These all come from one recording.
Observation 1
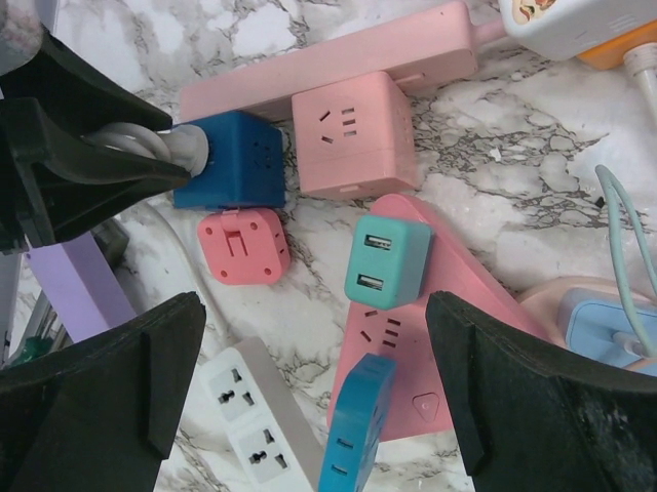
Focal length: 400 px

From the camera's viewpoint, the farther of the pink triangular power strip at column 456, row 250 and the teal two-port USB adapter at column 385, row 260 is the pink triangular power strip.
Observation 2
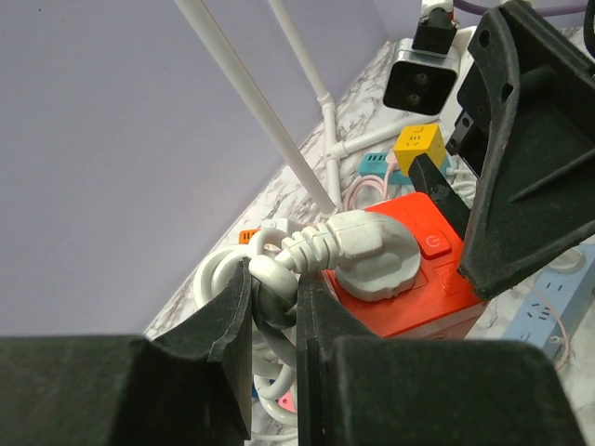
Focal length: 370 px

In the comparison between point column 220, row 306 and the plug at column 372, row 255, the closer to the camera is point column 220, row 306.
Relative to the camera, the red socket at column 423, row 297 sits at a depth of 14.4 cm.
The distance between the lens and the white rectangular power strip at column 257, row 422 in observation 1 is 29.3 cm.
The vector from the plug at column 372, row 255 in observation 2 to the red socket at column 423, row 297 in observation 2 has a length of 3.0 cm.
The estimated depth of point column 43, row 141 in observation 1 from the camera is 13.3 cm.
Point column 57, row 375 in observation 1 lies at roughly 7.4 cm from the camera.
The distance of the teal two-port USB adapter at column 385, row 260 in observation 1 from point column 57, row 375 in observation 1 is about 12.7 cm.
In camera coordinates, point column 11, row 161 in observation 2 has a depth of 54.7 cm.
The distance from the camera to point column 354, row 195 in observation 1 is 26.4 cm.
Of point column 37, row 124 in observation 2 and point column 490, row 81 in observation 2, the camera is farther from point column 37, row 124 in observation 2.
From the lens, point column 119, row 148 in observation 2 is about 64.1 cm away.
